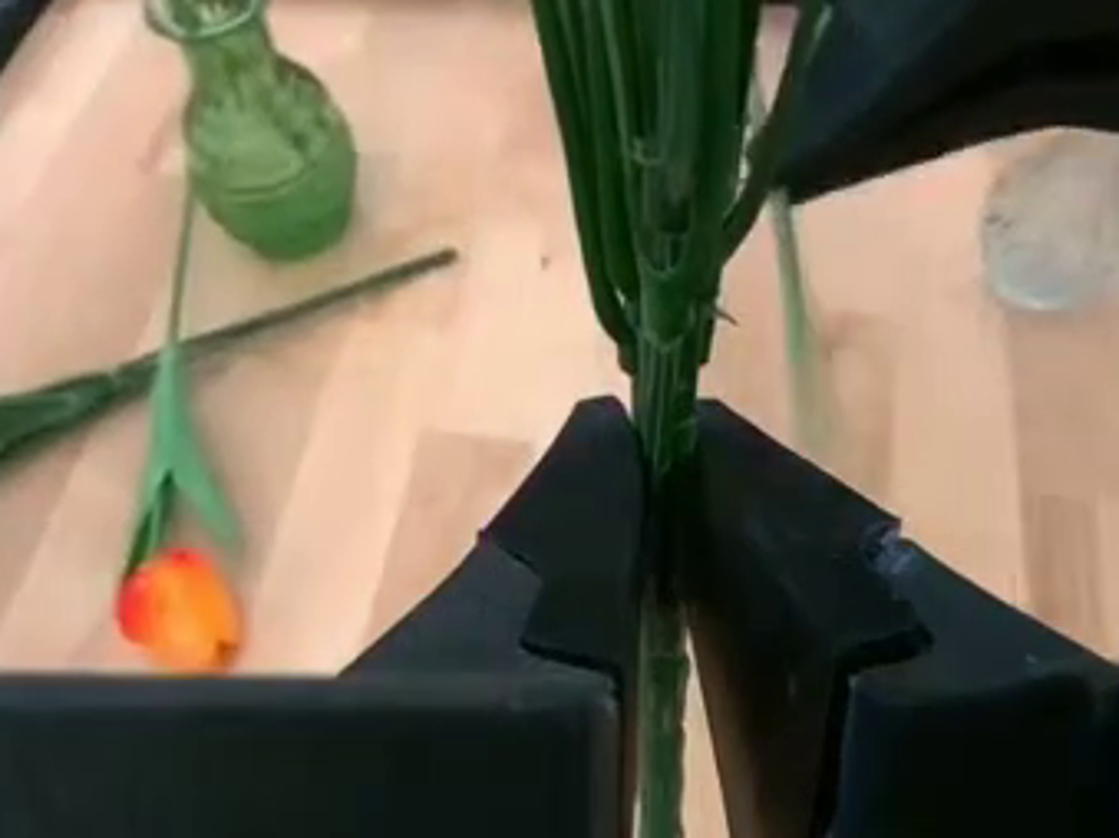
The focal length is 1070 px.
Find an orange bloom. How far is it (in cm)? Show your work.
Location: (179, 615)
Edges: (117, 610), (236, 610)
Span in the image = 236 − 117 = 119 px
True span ≈ 4.0 cm
Distance from the camera = focal length × true span ÷ span in the image = 1070 × 4.0 ÷ 119 = 36.0 cm
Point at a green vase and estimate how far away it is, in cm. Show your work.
Location: (265, 133)
Edges: (187, 126), (324, 89)
Span in the image = √((324 − 187)² + (126 − 89)²) = 142 px
True span ≈ 5.9 cm
Distance from the camera = focal length × true span ÷ span in the image = 1070 × 5.9 ÷ 142 = 44.5 cm
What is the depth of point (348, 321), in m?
0.478
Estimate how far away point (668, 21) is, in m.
0.087
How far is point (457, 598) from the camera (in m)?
0.067
